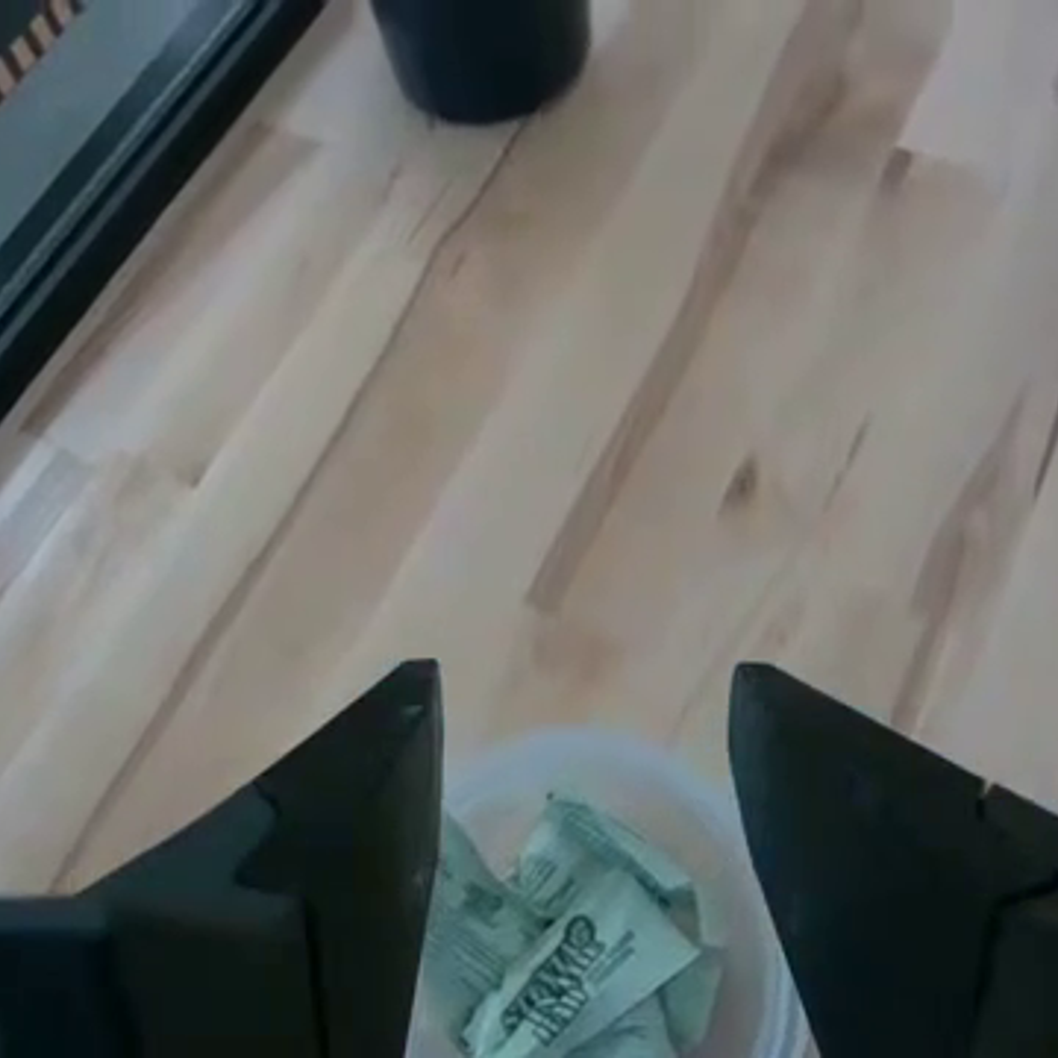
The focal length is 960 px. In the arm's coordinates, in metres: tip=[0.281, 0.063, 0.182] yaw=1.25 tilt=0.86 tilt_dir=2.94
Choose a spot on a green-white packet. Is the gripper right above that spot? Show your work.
Green-white packet: pixel (606, 956)
Spot straight below the gripper: (621, 894)
Offset right in the picture: about -0.004 m
Offset up in the picture: about -0.014 m
Picture right, in the arm's axes = (cos(yaw), sin(yaw)) = (cos(1.25), sin(1.25)) = (0.315, 0.949)
Picture up, in the arm's axes = (-sin(yaw), cos(yaw)) = (-0.949, 0.315)
Move = offset right * picture right + offset up * picture up = -0.004 * (0.315, 0.949) + (-0.014) * (-0.949, 0.315) = (0.012, -0.008) m
Goal = tip + move = (0.281, 0.063) + (0.012, -0.008) = (0.293, 0.055) m
Length of the move = sqrt(0.012^2 + (-0.008)^2) = 0.014 m
Lined up (within 0.02 m)? 0.014 < 0.02, so yes
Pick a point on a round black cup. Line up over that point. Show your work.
Round black cup: pixel (483, 54)
Spot straight below the gripper: (621, 894)
Offset right in the picture: about -0.035 m
Offset up in the picture: about 0.308 m
Picture right, in the arm's axes = (cos(yaw), sin(yaw)) = (cos(1.25), sin(1.25)) = (0.315, 0.949)
Picture up, in the arm's axes = (-sin(yaw), cos(yaw)) = (-0.949, 0.315)
Move = offset right * picture right + offset up * picture up = -0.035 * (0.315, 0.949) + 0.308 * (-0.949, 0.315) = (-0.303, 0.064) m
Goal = tip + move = (0.281, 0.063) + (-0.303, 0.064) = (-0.022, 0.127) m
Length of the move = sqrt((-0.303)^2 + 0.064^2) = 0.310 m
Lined up before moving (within 0.02 m)? 0.310 >= 0.02, so no
